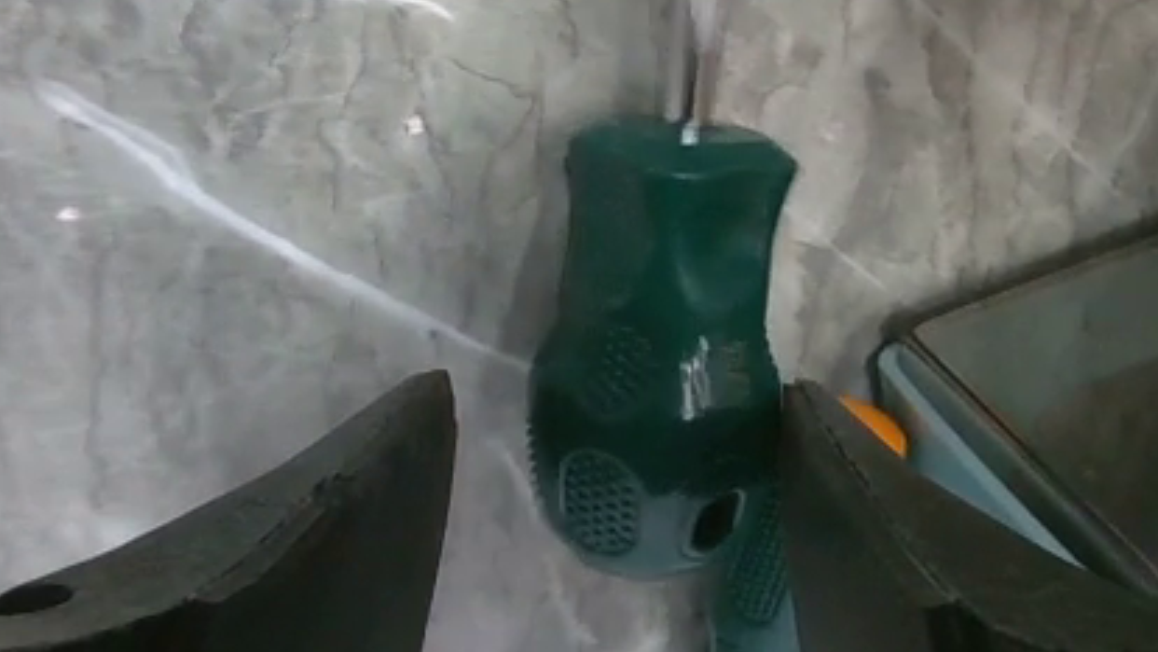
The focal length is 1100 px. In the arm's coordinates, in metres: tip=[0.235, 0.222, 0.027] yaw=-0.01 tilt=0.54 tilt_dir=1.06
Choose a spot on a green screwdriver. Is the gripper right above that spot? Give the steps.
Green screwdriver: pixel (655, 390)
Going straight down, the gripper lands at: (609, 402)
Gap right in the picture: about 0.004 m
Gap up in the picture: about 0.007 m
Picture right, in the arm's axes = (cos(yaw), sin(yaw)) = (cos(-0.01), sin(-0.01)) = (1.000, -0.010)
Picture up, in the arm's axes = (-sin(yaw), cos(yaw)) = (0.010, 1.000)
Move = gap right * picture right + gap up * picture up = 0.004 * (1.000, -0.010) + 0.007 * (0.010, 1.000) = (0.004, 0.007) m
Goal = tip + move = (0.235, 0.222) + (0.004, 0.007) = (0.239, 0.229) m
Length of the move = sqrt(0.004^2 + 0.007^2) = 0.008 m
Lined up (within 0.02 m)? 0.008 < 0.02, so yes
